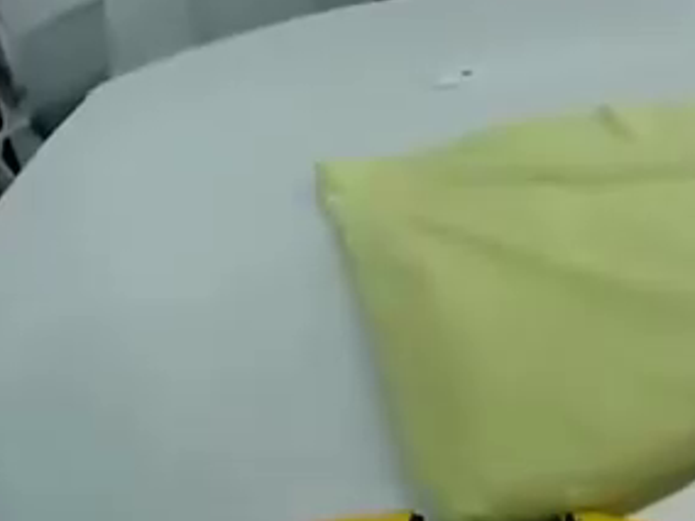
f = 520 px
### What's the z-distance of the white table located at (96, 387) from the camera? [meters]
Looks like 0.195 meters.

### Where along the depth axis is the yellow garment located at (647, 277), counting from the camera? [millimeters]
The camera is 153 millimeters from the yellow garment located at (647, 277).

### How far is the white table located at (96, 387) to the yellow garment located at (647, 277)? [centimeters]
Just about 21.6 centimeters.

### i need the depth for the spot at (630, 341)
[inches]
The spot at (630, 341) sits about 5.2 inches away.

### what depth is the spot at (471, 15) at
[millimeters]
The camera is 640 millimeters from the spot at (471, 15).

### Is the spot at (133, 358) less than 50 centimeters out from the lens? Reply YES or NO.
YES.

